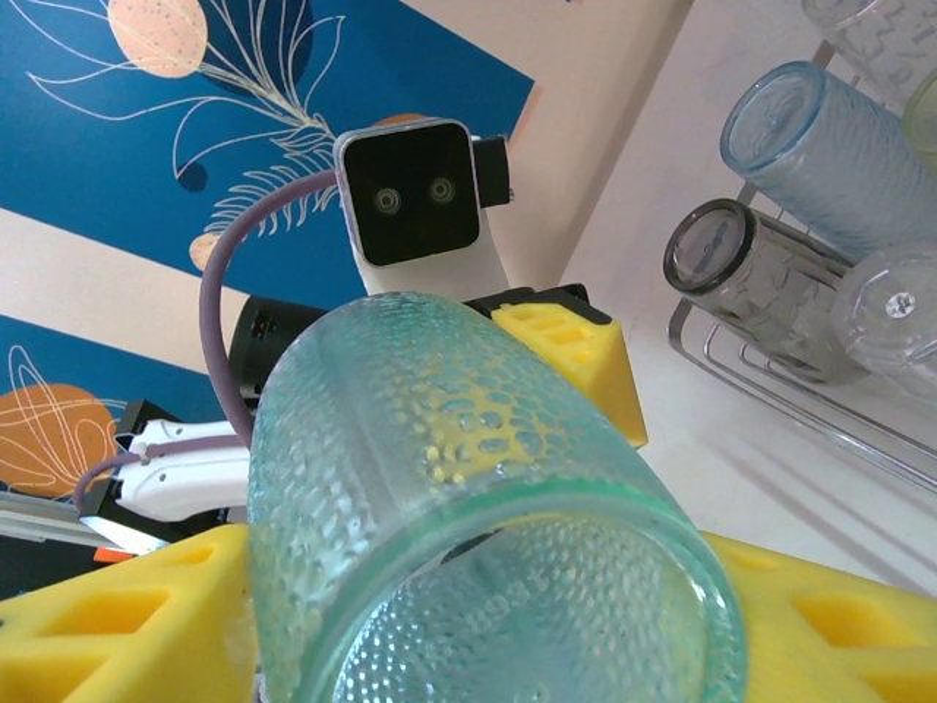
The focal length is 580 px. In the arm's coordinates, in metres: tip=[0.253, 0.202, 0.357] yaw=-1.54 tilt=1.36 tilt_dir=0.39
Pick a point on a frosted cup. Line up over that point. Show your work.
Frosted cup: at (483, 604)
Going straight down, the gripper lands: right of the picture
Gap right in the picture ≈ 0.005 m (as if seen from straight overhead; perspective puts the point's pixel left of the landing spot)
Gap up in the picture ≈ -0.008 m
Picture right, in the arm's axes = (cos(yaw), sin(yaw)) = (cos(-1.54), sin(-1.54)) = (0.031, -1.000)
Picture up, in the arm's axes = (-sin(yaw), cos(yaw)) = (1.000, 0.031)
Move = gap right × picture right + gap up × picture up = 0.005 × (0.031, -1.000) + (-0.008) × (1.000, 0.031) = (-0.008, -0.005) m
Target = tip + move = (0.253, 0.202) + (-0.008, -0.005) = (0.245, 0.197) m
Distance to move = √((-0.008)² + (-0.005)²) = 0.009 m
Lined up before moving (within 0.02 m)? 0.009 < 0.02, so yes
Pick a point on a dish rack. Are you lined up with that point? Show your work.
Dish rack: at (867, 432)
Going straight down, the gripper lands: right of the picture
Gap right in the picture ≈ -0.064 m
Gap up in the picture ≈ 0.169 m
Picture right, in the arm's axes = (cos(yaw), sin(yaw)) = (cos(-1.54), sin(-1.54)) = (0.031, -1.000)
Picture up, in the arm's axes = (-sin(yaw), cos(yaw)) = (1.000, 0.031)
Move = gap right × picture right + gap up × picture up = -0.064 × (0.031, -1.000) + 0.169 × (1.000, 0.031) = (0.167, 0.069) m
Target = tip + move = (0.253, 0.202) + (0.167, 0.069) = (0.420, 0.271) m
Distance to move = √(0.167² + 0.069²) = 0.181 m
Lined up (within 0.02 m)? 0.181 ≥ 0.02, so no
